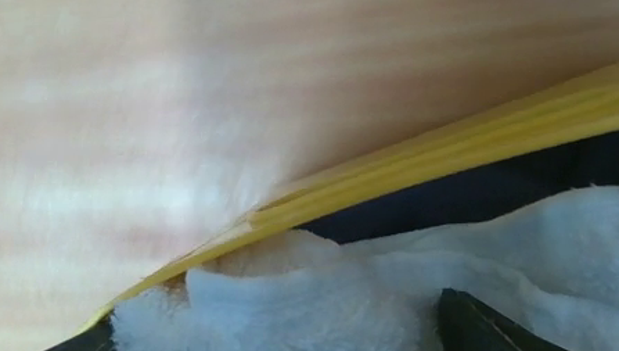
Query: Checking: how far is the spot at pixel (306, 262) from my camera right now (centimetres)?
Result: I'd say 13.9 cm.
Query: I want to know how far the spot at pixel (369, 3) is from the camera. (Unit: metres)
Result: 0.202 m from the camera.
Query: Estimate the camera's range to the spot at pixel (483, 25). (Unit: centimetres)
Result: Looks like 19.8 cm.
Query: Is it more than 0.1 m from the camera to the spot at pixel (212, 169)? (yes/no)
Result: yes
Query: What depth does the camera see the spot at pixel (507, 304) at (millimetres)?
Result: The camera is 141 mm from the spot at pixel (507, 304).
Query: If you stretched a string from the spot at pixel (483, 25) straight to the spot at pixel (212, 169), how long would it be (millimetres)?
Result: Straight line: 110 mm.
